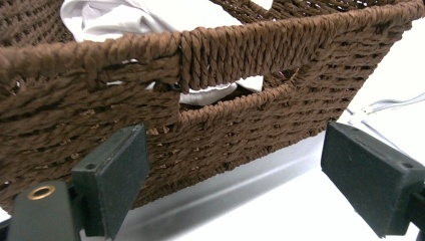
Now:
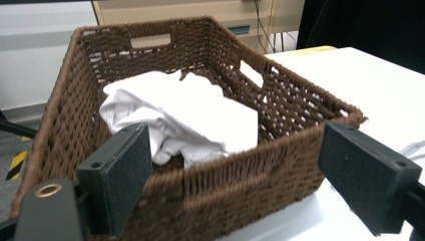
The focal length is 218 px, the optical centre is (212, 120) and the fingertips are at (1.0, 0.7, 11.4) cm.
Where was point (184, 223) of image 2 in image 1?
[179, 141]
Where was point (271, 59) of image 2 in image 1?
out of view
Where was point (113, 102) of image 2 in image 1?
[80, 0]
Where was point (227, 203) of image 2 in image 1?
[235, 118]
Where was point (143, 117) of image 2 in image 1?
[122, 20]
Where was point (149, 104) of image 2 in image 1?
[130, 2]
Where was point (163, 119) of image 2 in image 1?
[149, 23]
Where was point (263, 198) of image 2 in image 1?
[277, 122]
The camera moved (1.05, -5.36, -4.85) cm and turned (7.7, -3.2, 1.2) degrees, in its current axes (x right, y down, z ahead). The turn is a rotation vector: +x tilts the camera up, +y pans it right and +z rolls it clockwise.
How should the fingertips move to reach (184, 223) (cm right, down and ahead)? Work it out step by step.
In image 1: (179, 141)
Lens distortion: small
With the camera's turn undone = (179, 141) rotated by (-7.7, 3.2, -1.2) degrees = (192, 171)
Parallax in y = 171 - 223 = -52 px
Pixels from centre = 171 - 120 = 51 px
Depth = (focal length · move down - pixels from centre · move ahead) / parallax = (218 · (-5.36) - 51 · (-4.85)) / (-52) = (-1168.48 - (-247.35)) / (-52) = -921.13 / (-52) = 17.7 cm
Right of the camera = (x - centre x) · depth / focal length = (184 - 212) · 17.7 / 218 = -2.3 cm
Down from the camera = (y - centre y) · depth / focal length = (223 - 120) · 17.7 / 218 = 8.4 cm
Offset = (right, down, depth) - fingertips = (-2.3, 8.4, 17.7) - (1.0, 0.7, 11.4) = (-3.3, 7.7, 6.3) cm
Between the fingers? no
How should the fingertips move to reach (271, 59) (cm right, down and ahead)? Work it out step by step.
In image 1: out of view, so can't triangulate
Estimated depth ≈ 29.8 cm
Right of the camera = (x - centre x) · depth / focal length = (271 - 212) · 29.8 / 218 = 8.1 cm
Down from the camera = (y - centre y) · depth / focal length = (59 - 120) · 29.8 / 218 = -8.3 cm
Offset = (right, down, depth) - fingertips = (8.1, -8.3, 29.8) - (1.0, 0.7, 11.4) = (7.1, -9.0, 18.4) cm
Between the fingers? no
